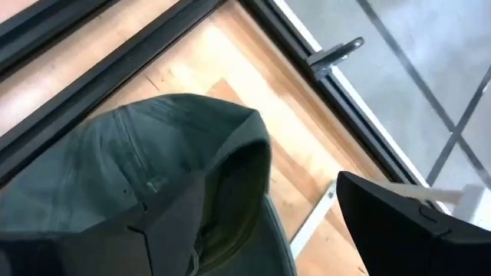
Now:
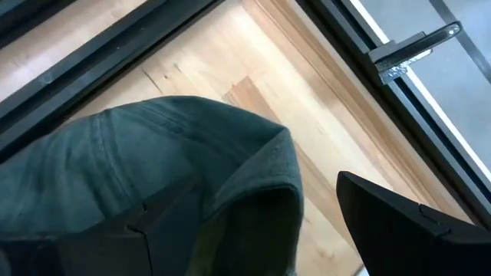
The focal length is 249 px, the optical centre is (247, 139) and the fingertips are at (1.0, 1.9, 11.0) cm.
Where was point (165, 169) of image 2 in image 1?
[170, 146]
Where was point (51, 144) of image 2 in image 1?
[86, 132]
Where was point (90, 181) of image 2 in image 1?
[116, 159]
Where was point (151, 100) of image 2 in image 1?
[155, 98]
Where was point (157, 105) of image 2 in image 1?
[161, 101]
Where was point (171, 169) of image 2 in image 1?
[175, 146]
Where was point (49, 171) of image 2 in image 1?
[86, 153]
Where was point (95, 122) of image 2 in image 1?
[117, 115]
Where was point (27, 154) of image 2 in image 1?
[65, 142]
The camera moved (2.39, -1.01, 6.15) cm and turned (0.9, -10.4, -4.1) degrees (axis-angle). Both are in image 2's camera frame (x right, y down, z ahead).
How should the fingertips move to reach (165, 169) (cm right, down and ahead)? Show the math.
Same point in image 1: (170, 146)
Lens distortion: small
Corrected for the turn = (170, 146) rotated by (-0.9, 10.4, 4.1) degrees = (217, 146)
Parallax in x = 217 − 165 = 52 px
Pixels from centre = 217 − 247 = -30 px
Depth = (focal length × move right − pixels from centre × move ahead) / parallax = (249 × 2.39 − (-30) × 6.15) / 52 = (595.11 − (-184.5)) / 52 = 779.61 / 52 = 15.0 cm
Right of the camera = (x − centre x) × depth / focal length = (165 − 247) × 15.0 / 249 = -4.9 cm
Down from the camera = (y − centre y) × depth / focal length = (169 − 139) × 15.0 / 249 = 1.8 cm
From the fingertips = (right, down, depth) − fingertips = (-4.9, 1.8, 15.0) − (1.0, 1.9, 11.0) = (-5.9, -0.1, 4.0) cm
Is that point where the fingertips would close? no
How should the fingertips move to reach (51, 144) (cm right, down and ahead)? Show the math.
Same point in image 1: (86, 132)
Lens distortion: small
Corrected for the turn = (86, 132) rotated by (-0.9, 10.4, 4.1) degrees = (145, 127)
Parallax in x = 145 − 51 = 94 px
Pixels from centre = 145 − 247 = -102 px
Depth = (focal length × move right − pixels from centre × move ahead) / parallax = (249 × 2.39 − (-102) × 6.15) / 94 = (595.11 − (-627.3)) / 94 = 1222.41 / 94 = 13.0 cm
Right of the camera ≈ -10.4 cm
Down from the camera ≈ 0.2 cm
From the fingertips = (right, down, depth) − fingertips = (-10.4, 0.2, 13.0) − (1.0, 1.9, 11.0) = (-11.4, -1.7, 2.0) cm
Is that point where the fingertips would close? no
